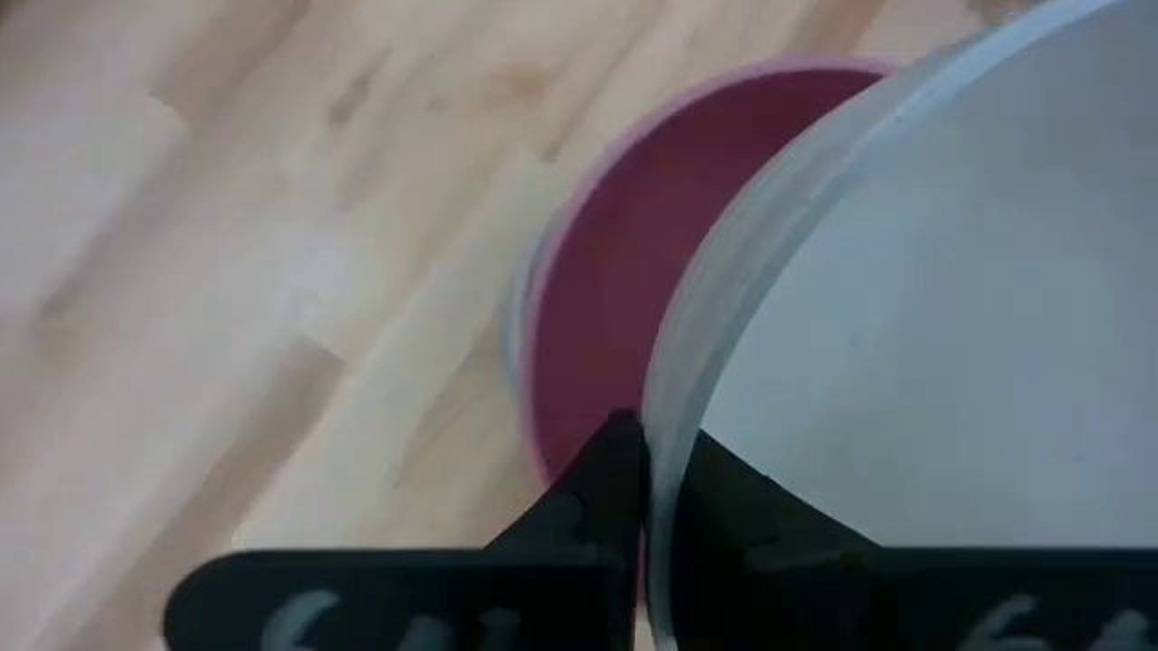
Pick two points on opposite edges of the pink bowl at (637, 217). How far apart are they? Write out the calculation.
True size ≈ 14.9 cm
Edges: (521, 414), (781, 64)
Apparent size = √((781 - 521)² + (414 - 64)²) = 436 px
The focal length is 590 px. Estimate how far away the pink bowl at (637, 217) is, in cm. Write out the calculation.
Distance from the camera = focal length · true size / apparent size = 590 · 14.9 / 436 = 20.2 cm
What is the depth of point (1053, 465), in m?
0.133
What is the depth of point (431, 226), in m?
0.311
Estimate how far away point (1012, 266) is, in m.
0.117
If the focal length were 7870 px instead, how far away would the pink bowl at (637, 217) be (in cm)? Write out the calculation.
Distance from the camera = focal length · true size / apparent size = 7870 · 14.9 / 436 = 269.0 cm
